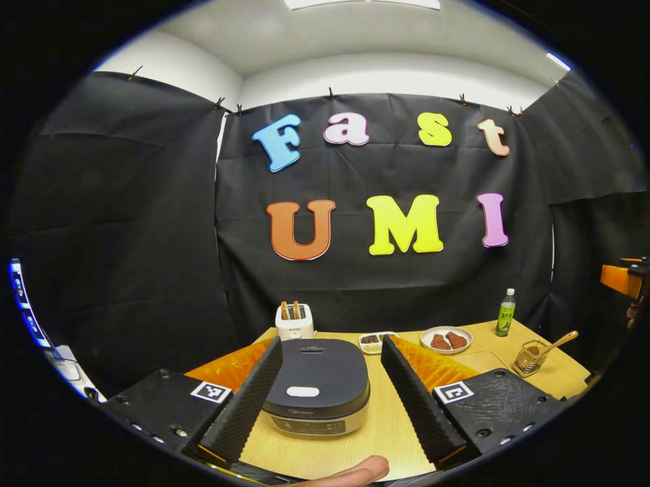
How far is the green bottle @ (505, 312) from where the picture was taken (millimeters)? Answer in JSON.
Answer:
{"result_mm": 515}
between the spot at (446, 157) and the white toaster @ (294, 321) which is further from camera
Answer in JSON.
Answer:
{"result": "spot at (446, 157)"}
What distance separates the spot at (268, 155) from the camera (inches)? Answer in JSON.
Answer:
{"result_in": 38.0}
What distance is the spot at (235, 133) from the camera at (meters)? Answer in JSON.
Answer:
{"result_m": 0.983}
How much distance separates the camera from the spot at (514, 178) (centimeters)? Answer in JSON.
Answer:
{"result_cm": 67.5}
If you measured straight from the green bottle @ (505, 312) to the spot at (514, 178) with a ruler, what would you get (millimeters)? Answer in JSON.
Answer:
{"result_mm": 700}
